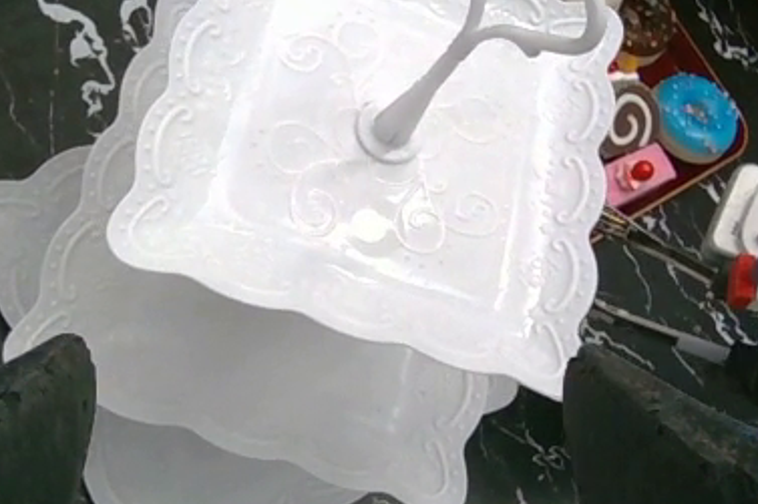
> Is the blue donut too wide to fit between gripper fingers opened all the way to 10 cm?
no
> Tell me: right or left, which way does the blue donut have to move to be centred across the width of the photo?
left
